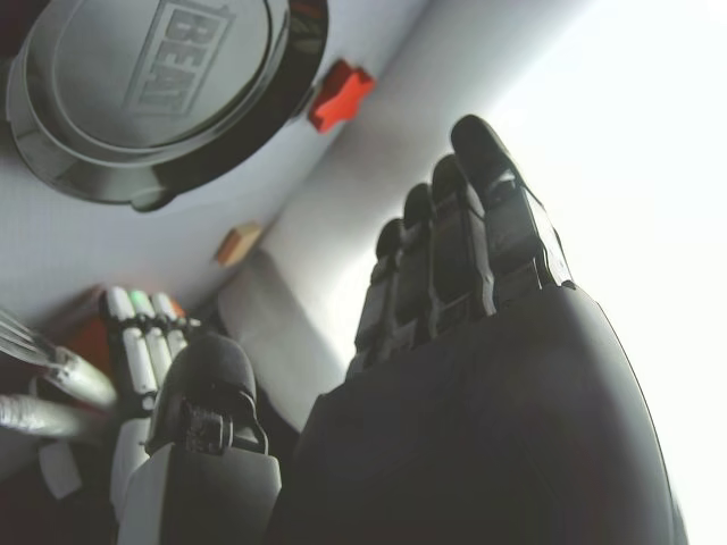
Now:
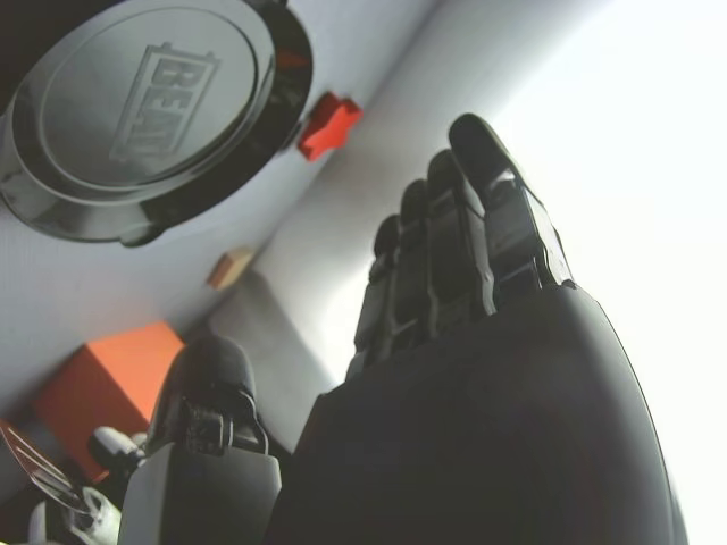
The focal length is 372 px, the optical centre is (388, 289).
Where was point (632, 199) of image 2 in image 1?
[648, 176]
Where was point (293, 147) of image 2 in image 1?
[304, 115]
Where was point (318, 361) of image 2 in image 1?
[325, 340]
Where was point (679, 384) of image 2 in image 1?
[689, 367]
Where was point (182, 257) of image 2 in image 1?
[191, 229]
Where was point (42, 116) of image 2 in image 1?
[55, 66]
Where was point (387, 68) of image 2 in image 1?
[401, 37]
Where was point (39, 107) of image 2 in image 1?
[52, 55]
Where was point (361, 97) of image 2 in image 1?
[374, 66]
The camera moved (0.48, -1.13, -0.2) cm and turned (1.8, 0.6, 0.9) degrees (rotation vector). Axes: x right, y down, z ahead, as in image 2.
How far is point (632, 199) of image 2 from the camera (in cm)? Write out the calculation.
In image 1: (648, 176)
Lens distortion: small
Without the rotation = (648, 176) rotated by (-1.8, -0.6, -0.9) degrees = (638, 185)
Shift in y = 185 − 199 = -14 px
Pixels from centre = 185 − 289 = -104 px
Depth = (focal length × move down − pixels from centre × move ahead) / shift = (372 × (-1.13) − (-104) × (-0.2)) / (-14) = (-420.36 − 20.8) / (-14) = -441.16 / (-14) = 31.5 cm
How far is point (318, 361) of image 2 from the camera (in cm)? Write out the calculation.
In image 1: (325, 340)
Lens distortion: small
Without the rotation = (325, 340) rotated by (-1.8, -0.6, -0.9) degrees = (322, 353)
Shift in y = 353 − 361 = -8 px, too small to triangulate
Estimated depth ≈ 52.3 cm
